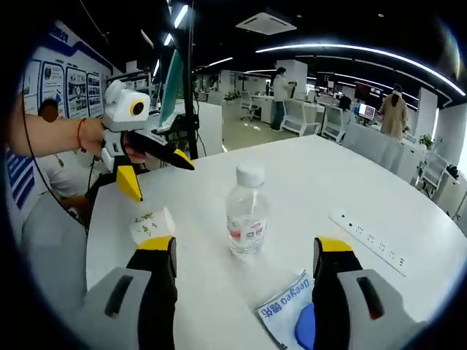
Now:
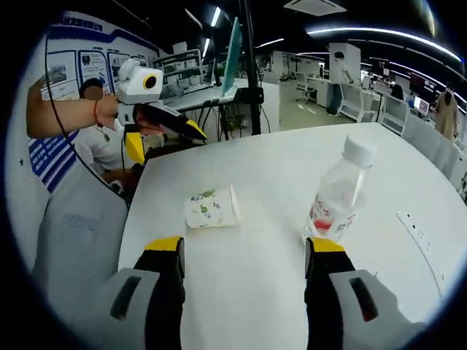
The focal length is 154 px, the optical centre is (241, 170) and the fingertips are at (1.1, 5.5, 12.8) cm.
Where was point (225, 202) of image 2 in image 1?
[160, 222]
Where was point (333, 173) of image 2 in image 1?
[235, 194]
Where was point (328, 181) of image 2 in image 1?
[236, 200]
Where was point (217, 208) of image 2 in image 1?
[155, 228]
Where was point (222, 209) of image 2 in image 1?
[159, 228]
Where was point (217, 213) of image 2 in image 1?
[156, 231]
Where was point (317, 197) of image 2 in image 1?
[227, 213]
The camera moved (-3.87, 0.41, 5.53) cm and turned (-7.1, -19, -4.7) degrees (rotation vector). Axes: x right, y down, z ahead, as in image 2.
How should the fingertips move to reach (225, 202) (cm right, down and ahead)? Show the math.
In image 1: (160, 222)
Lens distortion: too large to triangulate
Depth by eye ≈ 21.6 cm
Right of the camera = (x − centre x) × depth / focal length = (225 − 241) × 21.6 / 154 = -2.2 cm
Down from the camera = (y − centre y) × depth / focal length = (202 − 170) × 21.6 / 154 = 4.5 cm
From the fingertips = (right, down, depth) − fingertips = (-2.2, 4.5, 21.6) − (1.1, 5.5, 12.8) = (-3.3, -1.0, 8.8) cm
Would the fingertips close on that exact spot? no
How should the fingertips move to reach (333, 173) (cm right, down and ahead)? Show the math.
In image 1: (235, 194)
Lens distortion: too large to triangulate
Depth by eye ≈ 13.5 cm
Right of the camera ≈ 9.1 cm
Down from the camera ≈ 0.4 cm
From the fingertips = (right, down, depth) − fingertips = (9.1, 0.4, 13.5) − (1.1, 5.5, 12.8) = (8.0, -5.1, 0.7) cm
Would the fingertips close on that exact spot? no
